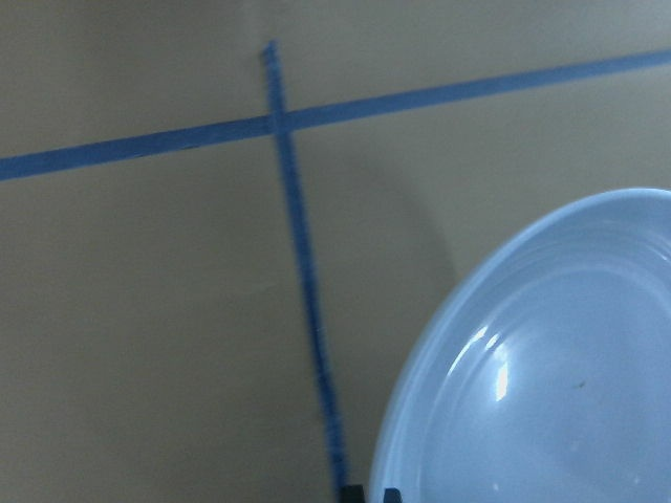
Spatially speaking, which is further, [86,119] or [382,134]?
[382,134]

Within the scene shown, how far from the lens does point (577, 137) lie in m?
0.320

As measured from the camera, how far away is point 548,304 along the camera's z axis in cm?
21.9

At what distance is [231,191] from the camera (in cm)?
25.2

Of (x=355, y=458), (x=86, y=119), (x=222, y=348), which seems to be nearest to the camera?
(x=86, y=119)

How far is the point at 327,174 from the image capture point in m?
0.264

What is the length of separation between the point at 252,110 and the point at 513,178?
164mm

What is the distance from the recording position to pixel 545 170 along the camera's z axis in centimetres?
31.2

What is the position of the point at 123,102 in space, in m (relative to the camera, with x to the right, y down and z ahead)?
(-0.102, -0.073, 0.233)

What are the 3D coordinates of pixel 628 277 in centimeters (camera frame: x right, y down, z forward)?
(13.0, 1.0, 21.6)

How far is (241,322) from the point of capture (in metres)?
0.256

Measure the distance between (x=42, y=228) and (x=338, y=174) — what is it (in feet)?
0.480

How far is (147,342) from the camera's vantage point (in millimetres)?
243

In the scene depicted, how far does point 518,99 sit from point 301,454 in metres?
0.248

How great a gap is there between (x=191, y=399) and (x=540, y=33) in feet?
0.988

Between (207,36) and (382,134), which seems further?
(382,134)

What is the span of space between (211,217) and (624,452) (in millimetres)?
215

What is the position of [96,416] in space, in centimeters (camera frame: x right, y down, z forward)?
(-11.6, 7.9, 23.6)

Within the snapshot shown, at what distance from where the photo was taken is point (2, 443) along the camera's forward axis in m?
0.223

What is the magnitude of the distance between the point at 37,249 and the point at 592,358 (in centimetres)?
24.9

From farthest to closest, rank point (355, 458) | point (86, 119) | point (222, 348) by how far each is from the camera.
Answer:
point (355, 458) > point (222, 348) > point (86, 119)

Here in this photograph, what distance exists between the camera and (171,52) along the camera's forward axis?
9.40 inches

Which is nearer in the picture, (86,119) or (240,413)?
(86,119)
